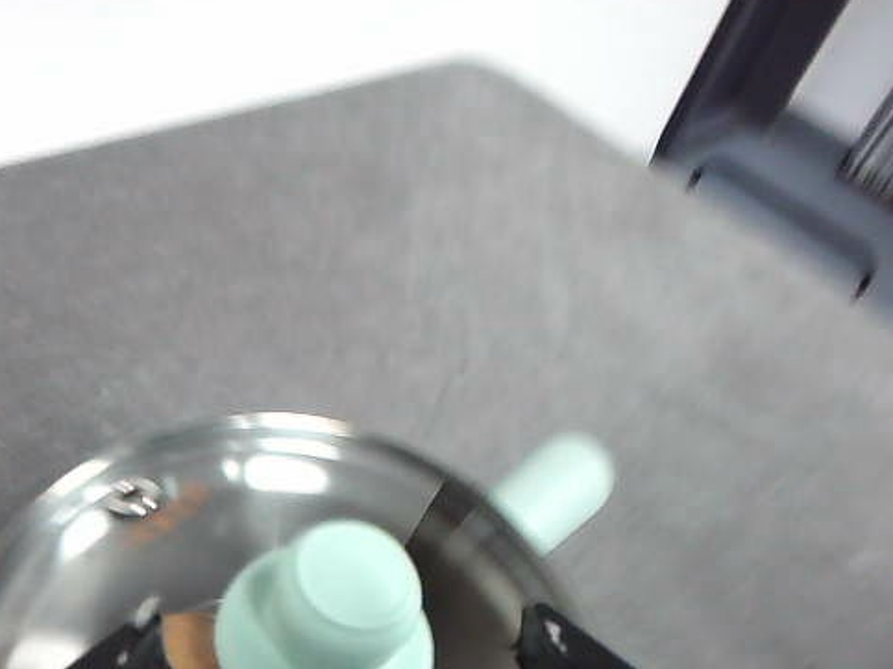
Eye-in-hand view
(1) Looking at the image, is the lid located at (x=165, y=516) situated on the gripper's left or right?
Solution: Left
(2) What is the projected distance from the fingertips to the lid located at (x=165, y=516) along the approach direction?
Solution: 10.5 centimetres
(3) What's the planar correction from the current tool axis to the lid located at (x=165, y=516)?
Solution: 5.1 centimetres left / 3.2 centimetres down
